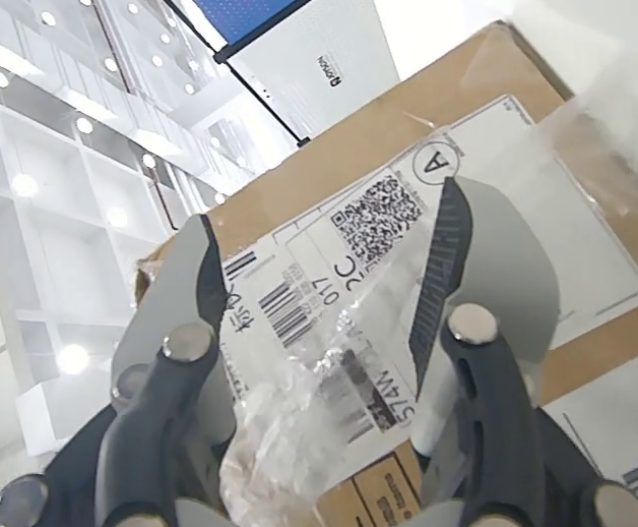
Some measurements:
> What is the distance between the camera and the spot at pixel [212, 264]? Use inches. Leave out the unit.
4.4
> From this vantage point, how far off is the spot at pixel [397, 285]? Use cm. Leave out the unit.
16.0
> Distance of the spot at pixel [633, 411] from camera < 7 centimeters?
no
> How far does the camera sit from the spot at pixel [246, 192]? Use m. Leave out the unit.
0.182
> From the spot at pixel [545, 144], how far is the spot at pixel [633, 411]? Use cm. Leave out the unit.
8.0
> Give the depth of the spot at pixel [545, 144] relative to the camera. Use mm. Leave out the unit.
147
